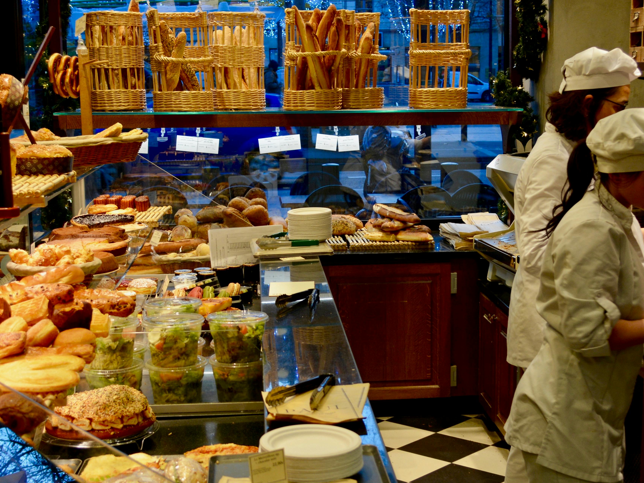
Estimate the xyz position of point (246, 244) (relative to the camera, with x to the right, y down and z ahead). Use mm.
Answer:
(-393, 17, 3776)

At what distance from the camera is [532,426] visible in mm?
2168

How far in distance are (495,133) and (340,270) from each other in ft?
6.25

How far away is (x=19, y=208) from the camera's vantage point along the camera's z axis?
1781mm

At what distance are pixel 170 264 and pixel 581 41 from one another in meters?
3.10

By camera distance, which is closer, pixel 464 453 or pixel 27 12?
pixel 464 453

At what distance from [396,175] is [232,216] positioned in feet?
5.81

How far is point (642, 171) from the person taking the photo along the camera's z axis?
1955 millimetres

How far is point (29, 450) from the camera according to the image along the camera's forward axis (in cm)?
115

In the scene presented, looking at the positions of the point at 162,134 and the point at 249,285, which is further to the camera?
the point at 162,134

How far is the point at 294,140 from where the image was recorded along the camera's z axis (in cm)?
533

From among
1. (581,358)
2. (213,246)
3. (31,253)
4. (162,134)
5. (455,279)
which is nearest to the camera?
(581,358)

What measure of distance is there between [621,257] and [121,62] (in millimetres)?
3446

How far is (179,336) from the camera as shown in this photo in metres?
2.18

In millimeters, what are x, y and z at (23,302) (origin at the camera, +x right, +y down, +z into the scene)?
(-882, 180, 2150)

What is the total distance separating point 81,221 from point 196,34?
1.88 metres

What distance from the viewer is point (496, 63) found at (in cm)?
557

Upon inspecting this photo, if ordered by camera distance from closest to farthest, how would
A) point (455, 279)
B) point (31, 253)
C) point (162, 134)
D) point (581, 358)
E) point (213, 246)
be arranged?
point (581, 358)
point (31, 253)
point (213, 246)
point (455, 279)
point (162, 134)

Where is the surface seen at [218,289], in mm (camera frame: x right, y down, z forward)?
(-452, 208, 3172)

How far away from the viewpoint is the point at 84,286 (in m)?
2.48

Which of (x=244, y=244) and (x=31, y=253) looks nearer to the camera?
(x=31, y=253)

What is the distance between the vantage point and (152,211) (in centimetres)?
393

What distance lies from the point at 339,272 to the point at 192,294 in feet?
5.38
